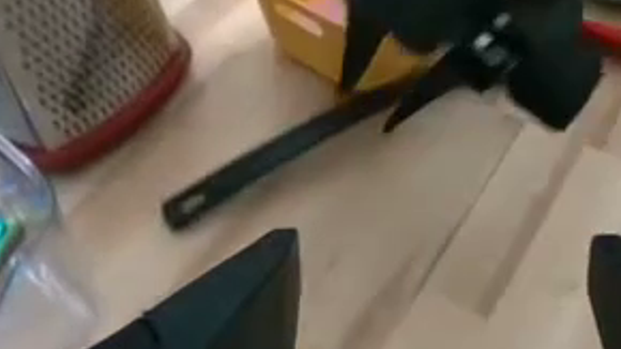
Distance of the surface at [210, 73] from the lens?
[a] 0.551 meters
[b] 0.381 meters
a
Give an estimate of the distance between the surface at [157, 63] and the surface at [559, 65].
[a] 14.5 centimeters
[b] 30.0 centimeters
b
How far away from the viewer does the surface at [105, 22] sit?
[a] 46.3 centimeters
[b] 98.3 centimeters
a
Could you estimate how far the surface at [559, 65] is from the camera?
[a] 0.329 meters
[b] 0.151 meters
a
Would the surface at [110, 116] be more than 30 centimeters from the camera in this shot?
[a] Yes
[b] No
a
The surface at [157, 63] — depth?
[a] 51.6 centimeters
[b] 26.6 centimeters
a
